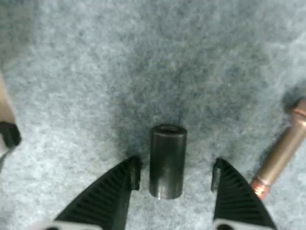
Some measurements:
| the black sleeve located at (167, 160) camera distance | 116 millimeters. |
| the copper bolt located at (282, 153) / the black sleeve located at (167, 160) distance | 64 millimeters. |
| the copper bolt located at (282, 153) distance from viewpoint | 120 millimeters. |
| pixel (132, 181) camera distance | 117 millimeters. |
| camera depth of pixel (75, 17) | 104 millimeters. |
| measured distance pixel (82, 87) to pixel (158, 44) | 46 millimeters. |
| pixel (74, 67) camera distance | 112 millimeters. |
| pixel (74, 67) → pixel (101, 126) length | 35 millimeters. |
